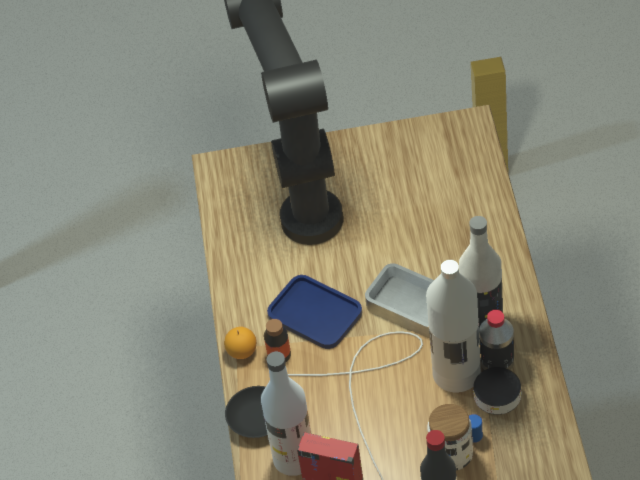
| the bottle at pixel x=453, y=329 width across | 0.09 meters. |
